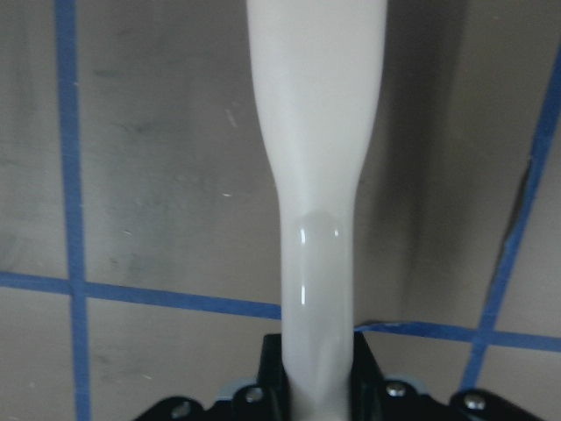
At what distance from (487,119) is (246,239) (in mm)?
135

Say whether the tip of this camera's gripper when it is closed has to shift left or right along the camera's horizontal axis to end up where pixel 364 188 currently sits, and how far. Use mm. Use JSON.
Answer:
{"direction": "right", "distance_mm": 31}

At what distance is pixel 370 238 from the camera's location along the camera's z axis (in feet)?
0.721

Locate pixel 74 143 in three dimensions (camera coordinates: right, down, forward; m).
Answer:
(-0.105, -0.035, 0.206)

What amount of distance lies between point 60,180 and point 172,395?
0.479 feet

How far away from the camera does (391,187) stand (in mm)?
210

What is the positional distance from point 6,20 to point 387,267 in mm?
225

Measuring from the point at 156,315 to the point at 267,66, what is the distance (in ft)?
0.558

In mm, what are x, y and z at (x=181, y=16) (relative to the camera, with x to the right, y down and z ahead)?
(-46, -90, 187)

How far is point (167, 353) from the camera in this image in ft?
0.804

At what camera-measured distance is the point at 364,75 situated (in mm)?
123

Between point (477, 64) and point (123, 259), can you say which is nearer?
point (477, 64)

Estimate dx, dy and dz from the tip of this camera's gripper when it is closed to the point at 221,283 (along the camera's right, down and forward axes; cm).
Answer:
(-4.6, -1.7, 6.9)

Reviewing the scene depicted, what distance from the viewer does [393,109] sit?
19.8cm

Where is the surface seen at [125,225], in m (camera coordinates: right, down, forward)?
(-0.084, 0.007, 0.220)

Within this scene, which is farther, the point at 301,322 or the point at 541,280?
the point at 541,280

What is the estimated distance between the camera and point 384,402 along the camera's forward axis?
0.108m

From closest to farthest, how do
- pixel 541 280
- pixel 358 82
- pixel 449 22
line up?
1. pixel 358 82
2. pixel 449 22
3. pixel 541 280

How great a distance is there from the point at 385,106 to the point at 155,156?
0.385ft

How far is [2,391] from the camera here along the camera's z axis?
0.842 feet

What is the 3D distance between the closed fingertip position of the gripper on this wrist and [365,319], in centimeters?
8.4

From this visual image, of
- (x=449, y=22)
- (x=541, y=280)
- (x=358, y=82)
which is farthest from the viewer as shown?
(x=541, y=280)

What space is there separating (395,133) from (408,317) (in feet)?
0.349

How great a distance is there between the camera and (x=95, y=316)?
0.238 metres

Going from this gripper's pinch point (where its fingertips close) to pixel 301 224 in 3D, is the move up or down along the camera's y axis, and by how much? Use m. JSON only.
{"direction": "up", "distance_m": 0.054}

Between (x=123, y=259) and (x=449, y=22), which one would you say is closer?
(x=449, y=22)

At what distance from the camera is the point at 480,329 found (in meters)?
0.236
